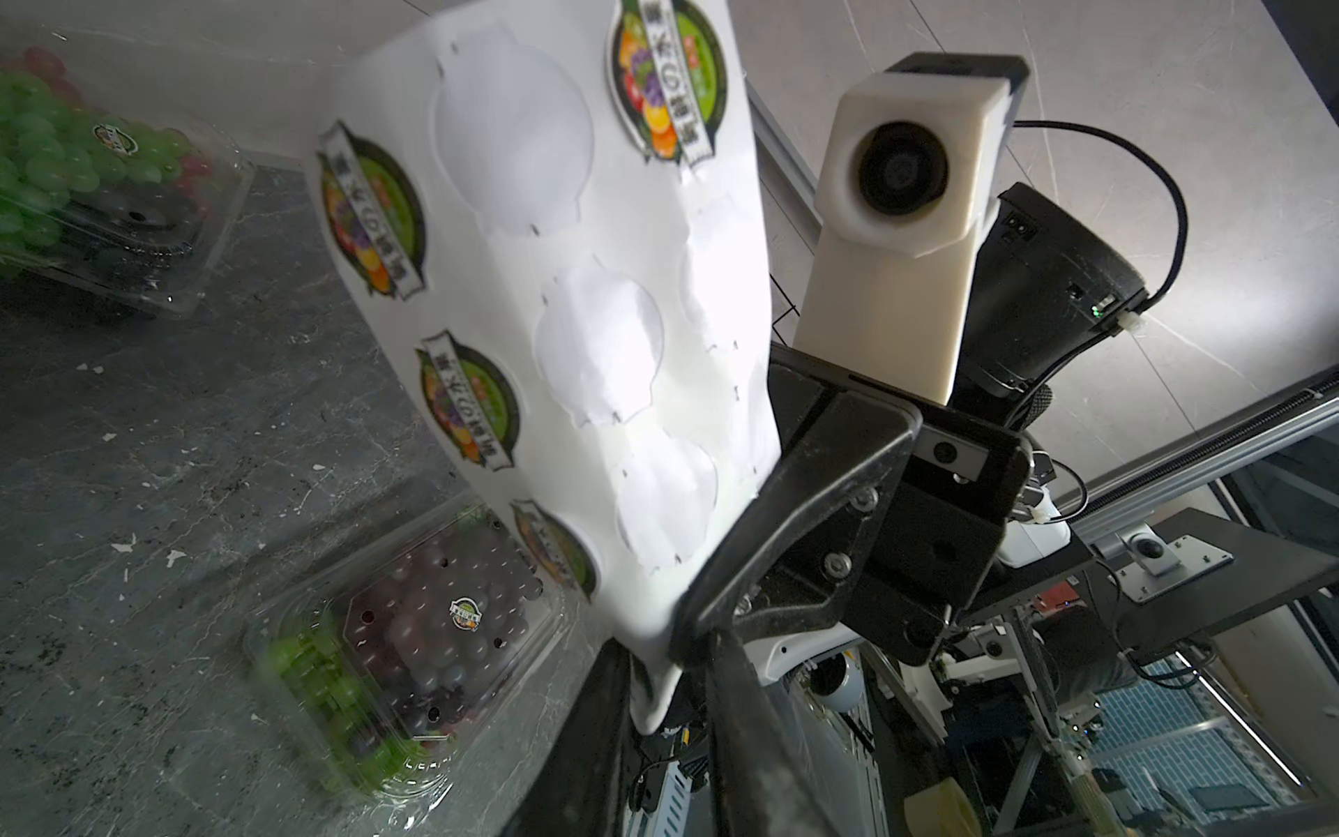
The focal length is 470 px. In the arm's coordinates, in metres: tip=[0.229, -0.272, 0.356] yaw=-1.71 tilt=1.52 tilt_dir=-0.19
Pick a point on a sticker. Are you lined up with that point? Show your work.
Sticker: at (667, 62)
Going straight down, the gripper lands at: (669, 664)
Error right in the image ≈ -0.068 m
Error up in the image ≈ 0.005 m
Image right, in the arm's axes = (cos(yaw), sin(yaw)) = (cos(-1.71), sin(-1.71)) = (-0.139, -0.990)
Image up, in the arm's axes = (-sin(yaw), cos(yaw)) = (0.990, -0.139)
Move = error right · image right + error up · image up = -0.068 · (-0.139, -0.990) + 0.005 · (0.990, -0.139) = (0.014, 0.067) m
New position = tip + move = (0.229, -0.272) + (0.014, 0.067) = (0.243, -0.205) m
Distance to move = √(0.014² + 0.067²) = 0.068 m
Lined up (within 0.02 m)? 0.068 ≥ 0.02, so no
